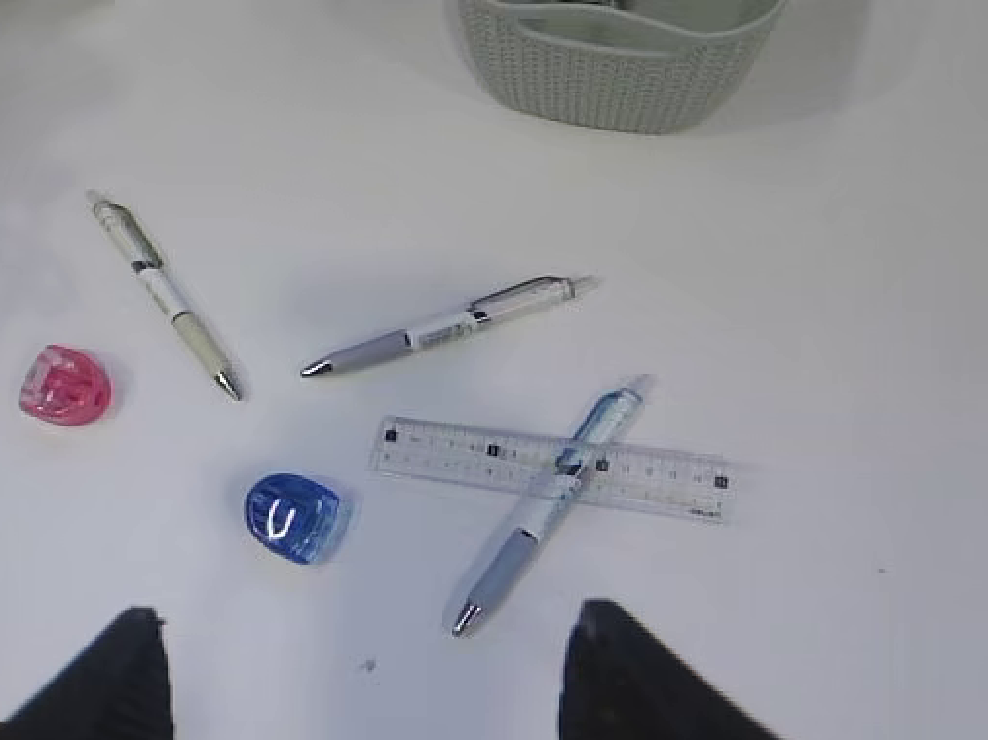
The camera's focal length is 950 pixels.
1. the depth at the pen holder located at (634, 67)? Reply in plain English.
The distance from the camera to the pen holder located at (634, 67) comes out to 42.5 centimeters.
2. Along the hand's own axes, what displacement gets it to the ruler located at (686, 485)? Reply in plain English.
Measured from the fingertips in the gripper frame, the ruler located at (686, 485) lies 15.1 centimeters right, 12.6 centimeters down and 27.5 centimeters forward.
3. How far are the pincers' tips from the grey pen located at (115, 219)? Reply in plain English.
From the end effector fingertips to the grey pen located at (115, 219) it is 42.9 centimeters.
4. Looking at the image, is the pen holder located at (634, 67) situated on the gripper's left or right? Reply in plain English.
The pen holder located at (634, 67) is positioned to the gripper's right.
